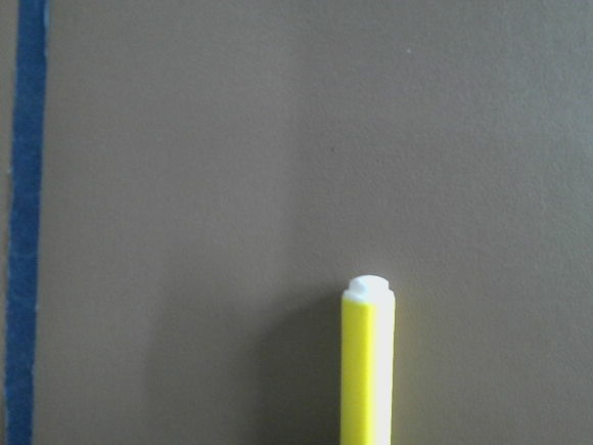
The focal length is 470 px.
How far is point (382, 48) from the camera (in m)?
0.146
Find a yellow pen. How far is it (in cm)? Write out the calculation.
Pixel: (369, 301)
Edges: (342, 382), (392, 383)
Apparent size = √((392 − 342)² + (383 − 382)²) = 50 px
True size ≈ 1.5 cm
Depth = focal length × true size / apparent size = 470 × 1.5 / 50 = 14.1 cm
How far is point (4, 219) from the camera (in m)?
0.150
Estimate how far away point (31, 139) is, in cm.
14.8
